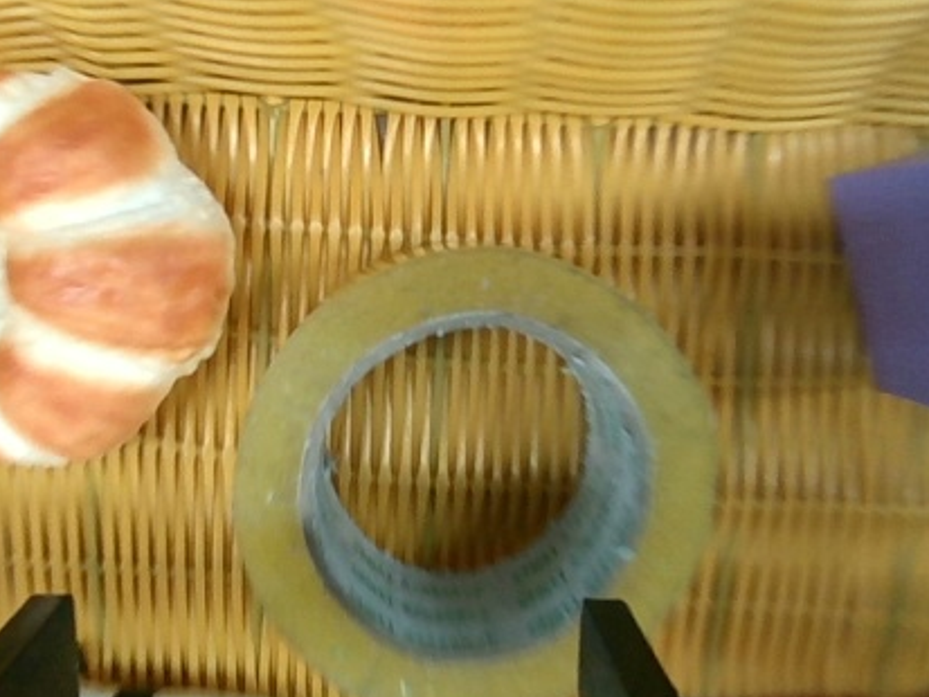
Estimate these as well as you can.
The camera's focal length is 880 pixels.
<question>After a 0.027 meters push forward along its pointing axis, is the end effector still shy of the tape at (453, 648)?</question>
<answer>yes</answer>
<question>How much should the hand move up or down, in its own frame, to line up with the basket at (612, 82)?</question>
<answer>0.117 meters up</answer>
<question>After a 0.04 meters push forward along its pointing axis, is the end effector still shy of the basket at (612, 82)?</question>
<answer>yes</answer>
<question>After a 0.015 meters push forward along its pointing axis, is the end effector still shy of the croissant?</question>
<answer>yes</answer>
